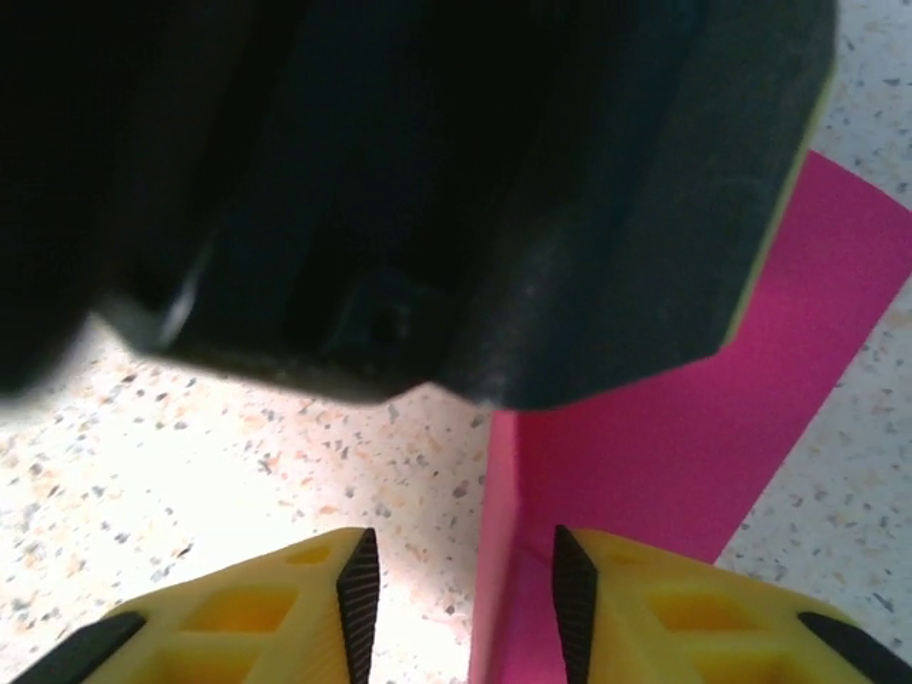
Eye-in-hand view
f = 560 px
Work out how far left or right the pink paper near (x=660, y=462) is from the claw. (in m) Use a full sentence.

The side-to-side move that centers the gripper on the pink paper is 0.044 metres to the right.

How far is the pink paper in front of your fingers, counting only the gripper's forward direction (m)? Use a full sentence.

In the gripper's forward direction, the gap from the tips to the pink paper measures 0.032 metres.

